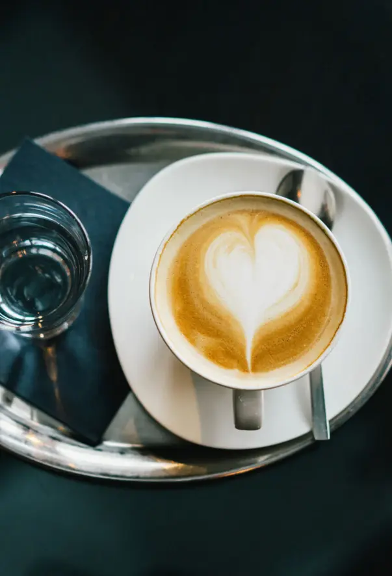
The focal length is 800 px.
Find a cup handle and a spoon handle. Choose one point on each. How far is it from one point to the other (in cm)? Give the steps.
Cup handle: pixel (248, 409), depth ≈ 35.6 cm
Spoon handle: pixel (318, 405), depth ≈ 38.0 cm
Difference across the image ≈ 3.5 cm
Depth difference = 38.0 − 35.6 = 2.4 cm
Total distance = √(difference across the image² + depth difference²) = √(3.5² + 2.4²) = 4.2 cm
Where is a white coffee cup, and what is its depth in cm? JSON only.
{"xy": [206, 366], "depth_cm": 36.1}
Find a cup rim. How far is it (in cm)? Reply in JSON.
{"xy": [164, 333], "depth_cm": 35.4}
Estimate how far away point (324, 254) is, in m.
0.363
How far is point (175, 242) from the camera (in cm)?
36.4
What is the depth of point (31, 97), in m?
0.477
